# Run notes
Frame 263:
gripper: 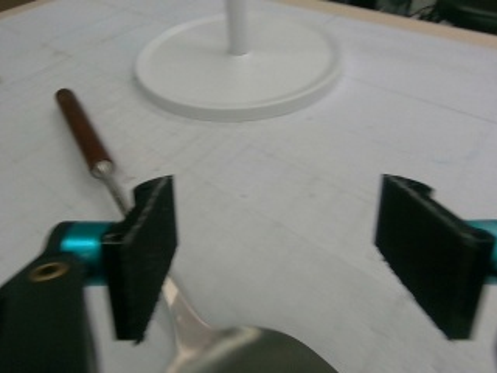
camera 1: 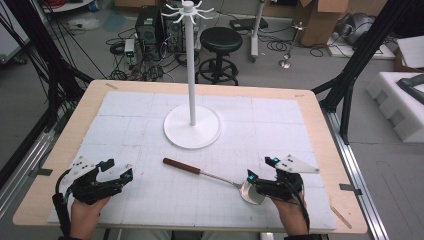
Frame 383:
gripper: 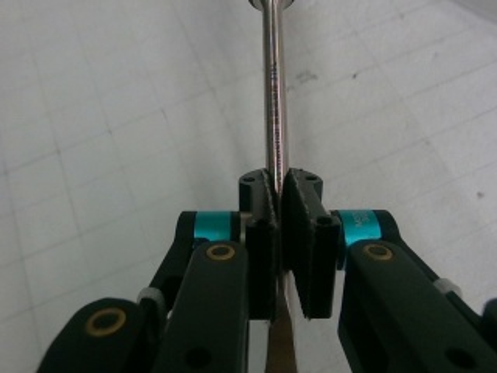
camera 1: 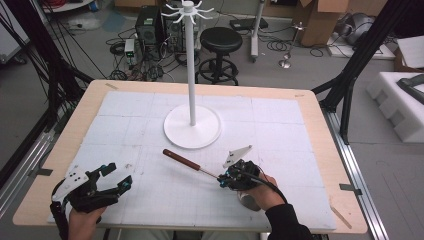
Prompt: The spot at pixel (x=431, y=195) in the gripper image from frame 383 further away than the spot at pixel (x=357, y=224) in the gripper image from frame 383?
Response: Yes

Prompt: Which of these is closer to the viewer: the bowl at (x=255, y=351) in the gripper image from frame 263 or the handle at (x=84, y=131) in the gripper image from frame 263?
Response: bowl

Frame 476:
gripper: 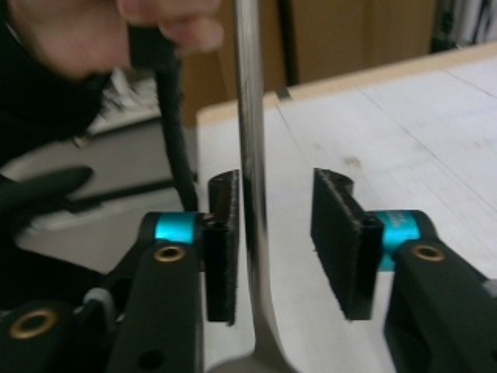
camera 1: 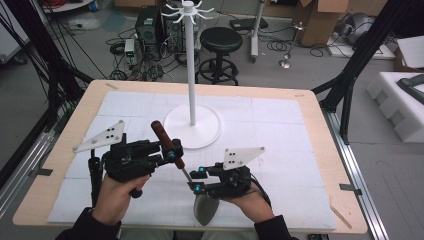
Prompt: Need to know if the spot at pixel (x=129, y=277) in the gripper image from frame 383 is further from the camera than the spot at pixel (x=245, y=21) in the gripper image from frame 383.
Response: No

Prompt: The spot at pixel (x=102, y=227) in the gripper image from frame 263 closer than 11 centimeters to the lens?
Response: Yes

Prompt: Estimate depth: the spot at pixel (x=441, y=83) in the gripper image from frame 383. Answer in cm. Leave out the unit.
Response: 14.6

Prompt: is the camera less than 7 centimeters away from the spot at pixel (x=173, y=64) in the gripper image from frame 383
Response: No

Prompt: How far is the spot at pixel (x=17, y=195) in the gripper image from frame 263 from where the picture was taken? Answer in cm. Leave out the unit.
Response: 23.2

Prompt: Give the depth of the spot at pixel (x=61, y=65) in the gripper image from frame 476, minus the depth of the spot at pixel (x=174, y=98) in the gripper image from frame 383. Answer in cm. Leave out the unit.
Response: 5.3

